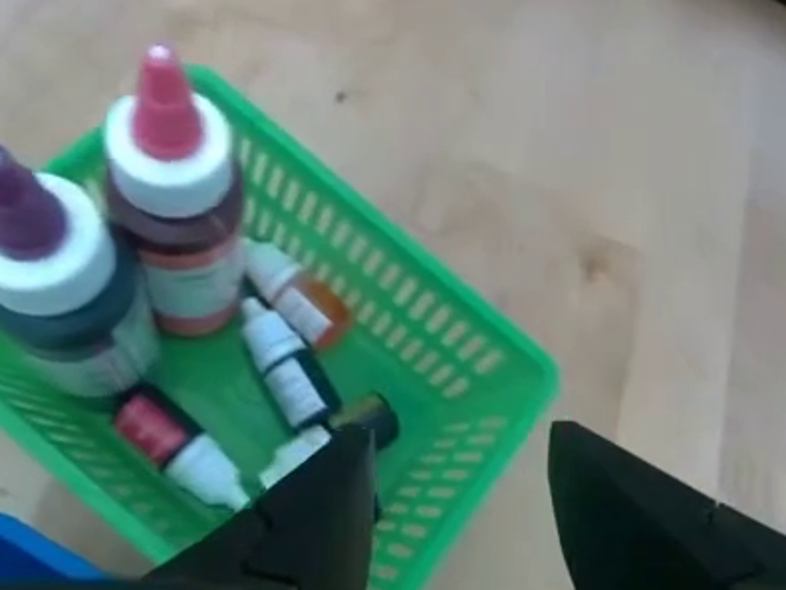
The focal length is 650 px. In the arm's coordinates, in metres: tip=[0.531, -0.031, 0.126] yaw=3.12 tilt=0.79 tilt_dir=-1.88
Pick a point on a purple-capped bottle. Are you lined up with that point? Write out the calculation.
Purple-capped bottle: at (36, 267)
Where the gripper would land if it went straight down: (332, 524)
Offset right in the picture ≈ -0.078 m
Offset up in the picture ≈ 0.036 m
Picture right, in the arm's axes = (cos(yaw), sin(yaw)) = (cos(3.12), sin(3.12)) = (-1.000, 0.022)
Picture up, in the arm's axes = (-sin(yaw), cos(yaw)) = (-0.022, -1.000)
Move = offset right × picture right + offset up × picture up = -0.078 × (-1.000, 0.022) + 0.036 × (-0.022, -1.000) = (0.077, -0.038) m
Goal = tip + move = (0.531, -0.031) + (0.077, -0.038) = (0.608, -0.069) m
Distance to move = √(0.077² + (-0.038)²) = 0.086 m
Lined up (within 0.02 m)? 0.086 ≥ 0.02, so no
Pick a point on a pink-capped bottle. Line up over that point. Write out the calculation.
Pink-capped bottle: at (171, 177)
Where the gripper would land if it went straight down: (332, 524)
Offset right in the picture ≈ -0.055 m
Offset up in the picture ≈ 0.060 m
Picture right, in the arm's axes = (cos(yaw), sin(yaw)) = (cos(3.12), sin(3.12)) = (-1.000, 0.022)
Picture up, in the arm's axes = (-sin(yaw), cos(yaw)) = (-0.022, -1.000)
Move = offset right × picture right + offset up × picture up = -0.055 × (-1.000, 0.022) + 0.060 × (-0.022, -1.000) = (0.054, -0.061) m
Goal = tip + move = (0.531, -0.031) + (0.054, -0.061) = (0.585, -0.092) m
Distance to move = √(0.054² + (-0.061)²) = 0.081 m
Lined up before moving (within 0.02 m)? 0.081 ≥ 0.02, so no
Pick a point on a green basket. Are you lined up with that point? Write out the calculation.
Green basket: at (441, 356)
Where the gripper would land if it went straight down: (332, 524)
Offset right in the picture ≈ 0.030 m
Offset up in the picture ≈ 0.053 m
Picture right, in the arm's axes = (cos(yaw), sin(yaw)) = (cos(3.12), sin(3.12)) = (-1.000, 0.022)
Picture up, in the arm's axes = (-sin(yaw), cos(yaw)) = (-0.022, -1.000)
Move = offset right × picture right + offset up × picture up = 0.030 × (-1.000, 0.022) + 0.053 × (-0.022, -1.000) = (-0.031, -0.052) m
Goal = tip + move = (0.531, -0.031) + (-0.031, -0.052) = (0.500, -0.083) m
Distance to move = √((-0.031)² + (-0.052)²) = 0.061 m
Lined up (within 0.02 m)? 0.061 ≥ 0.02, so no
